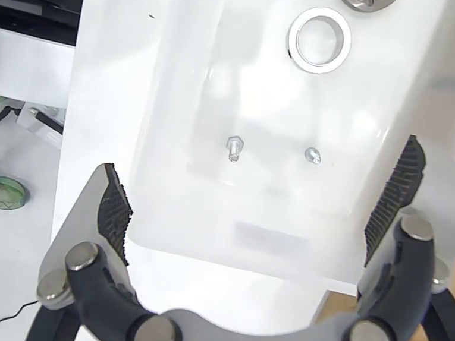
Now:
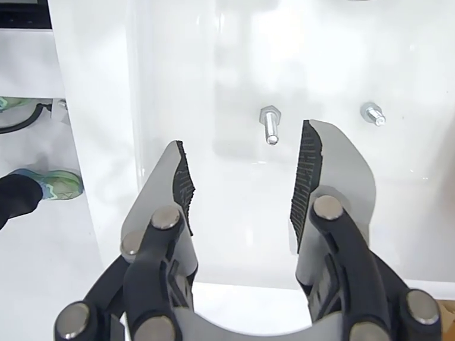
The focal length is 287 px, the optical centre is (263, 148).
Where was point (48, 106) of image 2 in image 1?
[17, 110]
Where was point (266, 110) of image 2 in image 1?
[233, 138]
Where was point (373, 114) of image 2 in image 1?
[314, 157]
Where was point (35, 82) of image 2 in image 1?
[17, 84]
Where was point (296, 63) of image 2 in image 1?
[260, 108]
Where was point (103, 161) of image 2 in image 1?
[85, 157]
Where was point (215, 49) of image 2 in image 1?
[202, 86]
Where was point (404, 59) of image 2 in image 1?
[338, 119]
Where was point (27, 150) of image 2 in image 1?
out of view
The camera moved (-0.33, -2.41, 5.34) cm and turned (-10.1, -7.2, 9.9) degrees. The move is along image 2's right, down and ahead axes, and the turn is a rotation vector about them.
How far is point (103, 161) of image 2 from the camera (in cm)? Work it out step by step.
Same point in image 1: (85, 157)
Lens distortion: small
Without the rotation = (85, 157) rotated by (10.1, 7.2, -9.9) degrees = (131, 133)
Disparity in x = 131 − 103 = 28 px
Pixels from centre = 131 − 263 = -132 px
Depth = (focal length × move right − pixels from centre × move ahead) / disparity = (287 × (-0.33) − (-132) × 5.34) / 28 = (-94.71 − (-704.88)) / 28 = 610.17 / 28 = 21.8 cm
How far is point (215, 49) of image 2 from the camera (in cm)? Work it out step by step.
Same point in image 1: (202, 86)
Lens distortion: small
Without the rotation = (202, 86) rotated by (10.1, 7.2, -9.9) degrees = (222, 41)
Disparity in y = 41 − 49 = -8 px, too small to triangulate
Depth ≈ 18.0 cm
